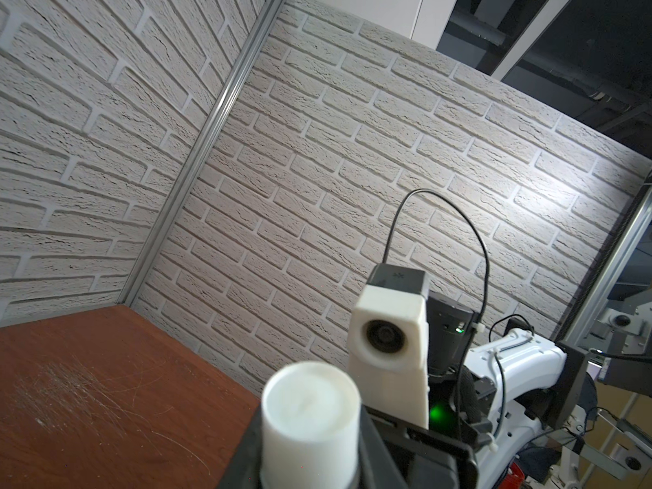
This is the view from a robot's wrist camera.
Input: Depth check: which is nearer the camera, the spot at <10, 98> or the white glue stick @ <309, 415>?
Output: white glue stick @ <309, 415>
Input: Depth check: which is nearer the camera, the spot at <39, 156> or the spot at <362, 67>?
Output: spot at <39, 156>
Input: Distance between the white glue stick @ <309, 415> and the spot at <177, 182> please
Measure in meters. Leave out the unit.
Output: 0.821
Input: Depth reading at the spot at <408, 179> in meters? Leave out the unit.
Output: 0.724
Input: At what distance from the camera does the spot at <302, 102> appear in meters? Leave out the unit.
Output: 0.756
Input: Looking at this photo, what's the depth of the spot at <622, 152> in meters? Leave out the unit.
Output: 0.705
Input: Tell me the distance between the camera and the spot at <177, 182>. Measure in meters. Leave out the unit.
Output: 0.747
